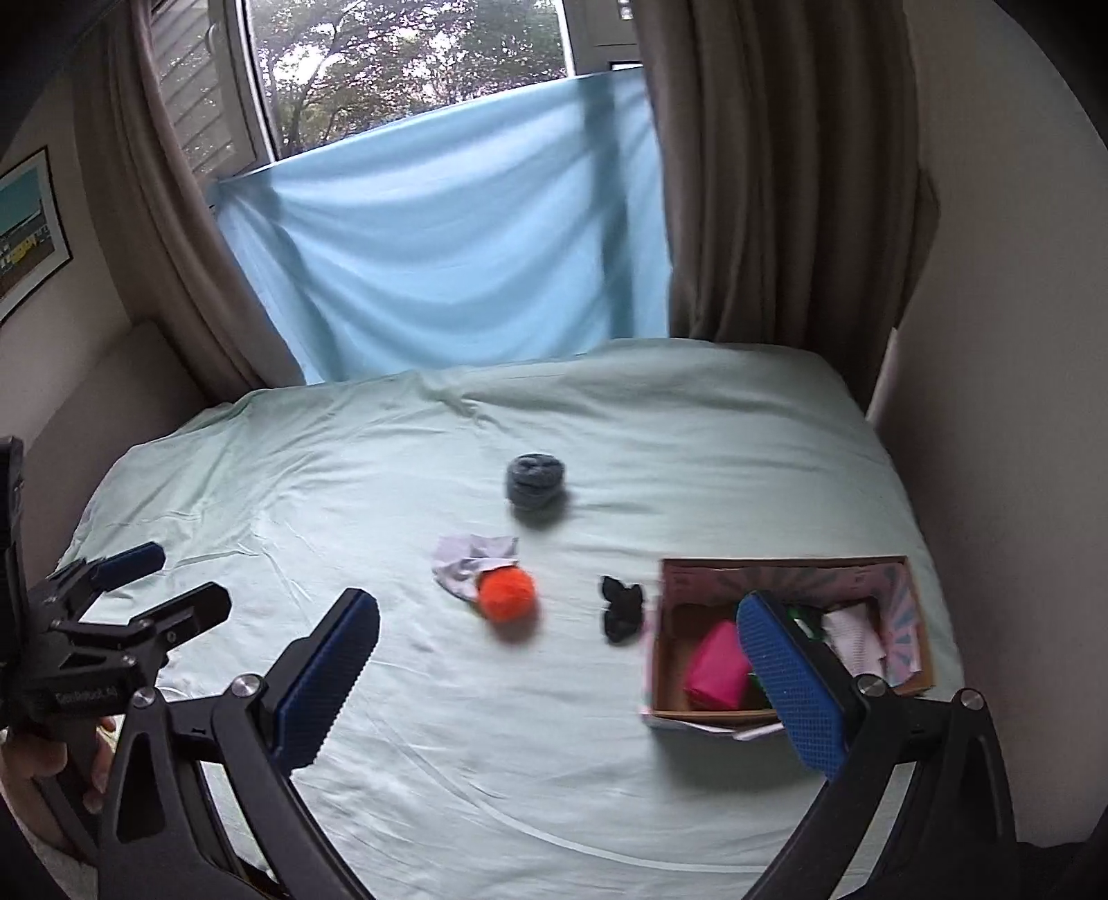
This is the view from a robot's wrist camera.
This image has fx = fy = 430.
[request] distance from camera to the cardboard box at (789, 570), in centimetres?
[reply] 40.4 centimetres
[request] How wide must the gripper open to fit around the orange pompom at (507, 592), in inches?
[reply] 3.0 inches
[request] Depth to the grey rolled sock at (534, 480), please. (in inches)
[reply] 23.3 inches
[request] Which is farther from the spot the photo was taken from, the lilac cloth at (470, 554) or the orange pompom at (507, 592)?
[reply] the lilac cloth
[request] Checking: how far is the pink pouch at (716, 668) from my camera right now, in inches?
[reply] 15.1 inches
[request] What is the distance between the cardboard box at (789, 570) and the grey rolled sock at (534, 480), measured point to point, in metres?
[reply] 0.353 metres
